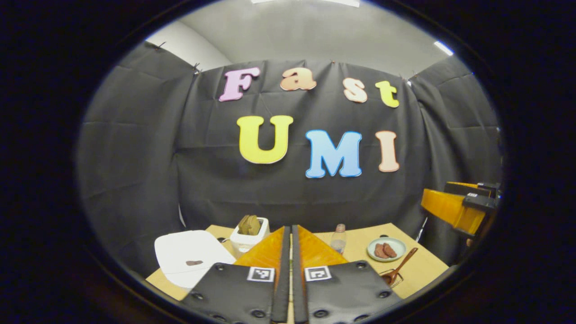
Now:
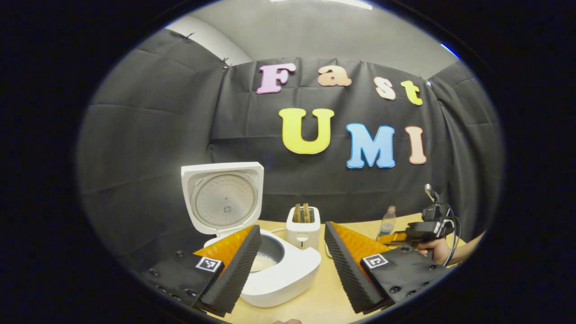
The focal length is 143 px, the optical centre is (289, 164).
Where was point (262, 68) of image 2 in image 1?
[227, 74]
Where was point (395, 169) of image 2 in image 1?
[361, 178]
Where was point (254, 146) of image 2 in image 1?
[214, 155]
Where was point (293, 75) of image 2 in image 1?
[256, 81]
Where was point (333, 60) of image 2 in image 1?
[301, 62]
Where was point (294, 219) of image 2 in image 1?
[239, 231]
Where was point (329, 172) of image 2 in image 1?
[287, 181]
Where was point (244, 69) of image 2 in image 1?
[211, 75]
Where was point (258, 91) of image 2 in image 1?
[220, 98]
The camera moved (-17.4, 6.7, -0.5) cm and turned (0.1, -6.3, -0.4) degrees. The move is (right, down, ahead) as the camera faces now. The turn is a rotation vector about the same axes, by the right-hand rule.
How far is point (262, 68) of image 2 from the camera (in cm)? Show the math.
Match in image 1: (227, 74)
Lens distortion: too large to triangulate
Depth ≈ 93.7 cm
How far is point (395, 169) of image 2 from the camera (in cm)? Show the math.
Match in image 1: (361, 178)
Lens distortion: too large to triangulate
Depth ≈ 78.6 cm
